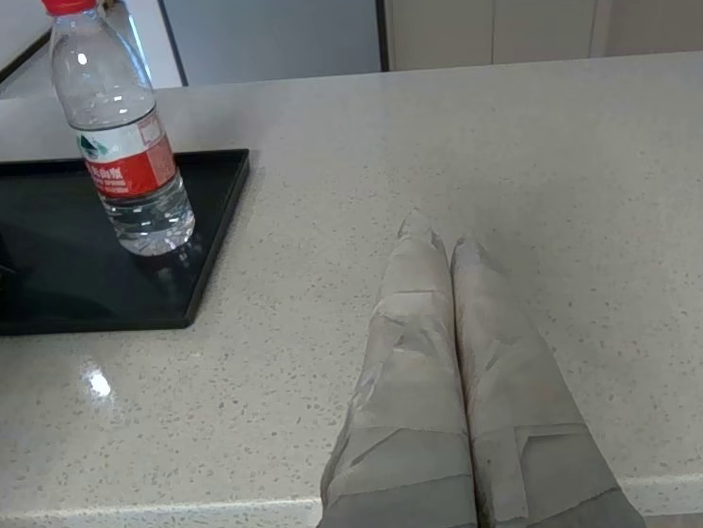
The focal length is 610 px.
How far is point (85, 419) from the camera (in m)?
0.367
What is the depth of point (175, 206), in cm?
48.0
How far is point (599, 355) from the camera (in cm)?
38.1
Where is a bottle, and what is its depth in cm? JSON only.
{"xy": [102, 82], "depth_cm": 40.8}
